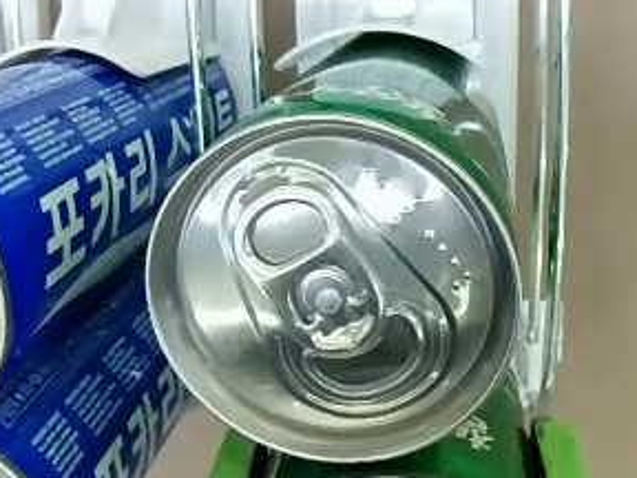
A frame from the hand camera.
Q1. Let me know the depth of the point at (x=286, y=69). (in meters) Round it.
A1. 0.24 m.

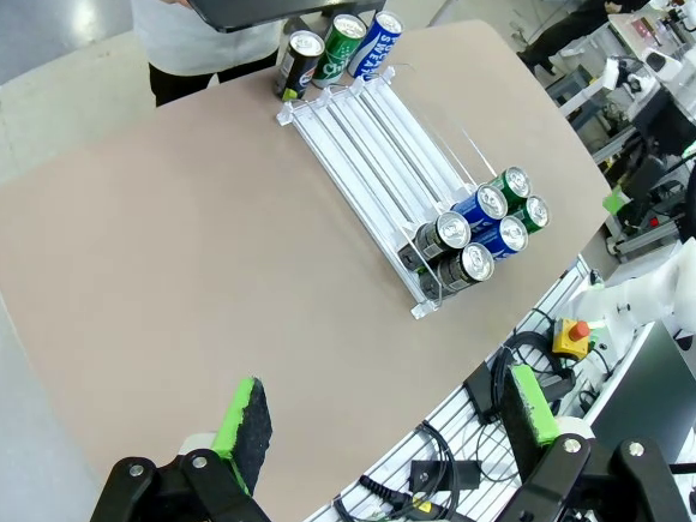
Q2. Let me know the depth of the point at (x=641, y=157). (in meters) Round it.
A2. 0.43 m.

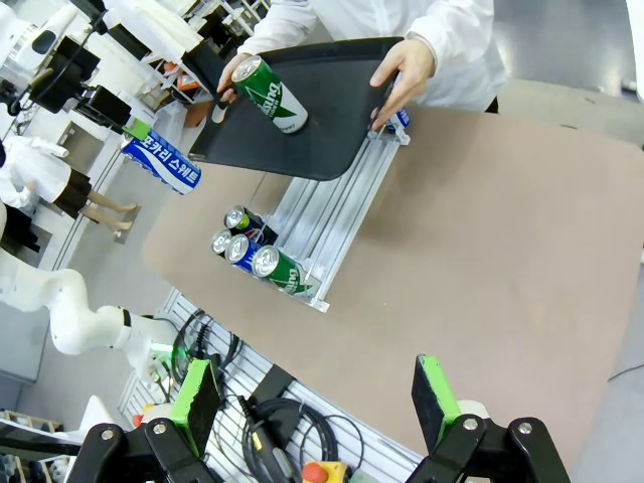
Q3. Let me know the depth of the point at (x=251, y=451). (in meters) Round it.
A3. 0.73 m.

